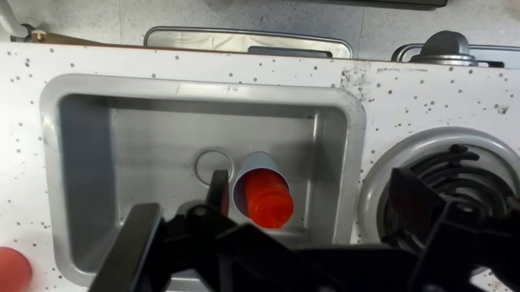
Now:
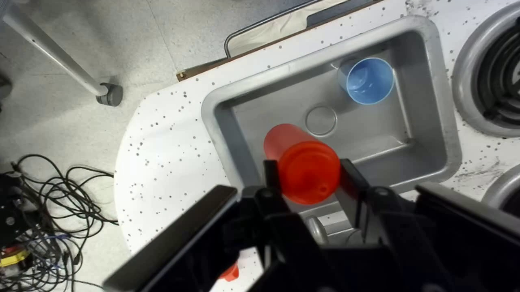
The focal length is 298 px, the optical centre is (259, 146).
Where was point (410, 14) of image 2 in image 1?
[342, 89]
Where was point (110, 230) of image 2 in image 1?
out of view
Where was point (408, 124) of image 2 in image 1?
[308, 212]
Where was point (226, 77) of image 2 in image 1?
[93, 64]
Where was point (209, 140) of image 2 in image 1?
[39, 137]
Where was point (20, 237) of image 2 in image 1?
out of view
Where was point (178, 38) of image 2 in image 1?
[137, 17]
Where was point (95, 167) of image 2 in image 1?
out of view
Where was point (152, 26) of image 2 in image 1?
out of view
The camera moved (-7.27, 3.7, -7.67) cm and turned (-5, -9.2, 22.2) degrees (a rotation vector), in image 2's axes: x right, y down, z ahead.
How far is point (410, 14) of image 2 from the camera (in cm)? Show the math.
Same point in image 1: (342, 89)
Lens distortion: small
Without the rotation = (342, 89) rotated by (5, 9.2, -22.2) degrees = (362, 19)
Parallax in x = 362 − 410 = -48 px
Pixels from centre = 362 − 259 = 103 px
Depth = (focal length × move right − pixels from centre × move ahead) ÷ parallax = (298 × (-7.27) − 103 × (-7.67)) ÷ (-48) = (-2166.46 − (-790.01)) ÷ (-48) = -1376.45 ÷ (-48) = 28.7 cm
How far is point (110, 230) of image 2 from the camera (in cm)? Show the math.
Same point in image 1: out of view, so can't triangulate
Depth ≈ 107.9 cm
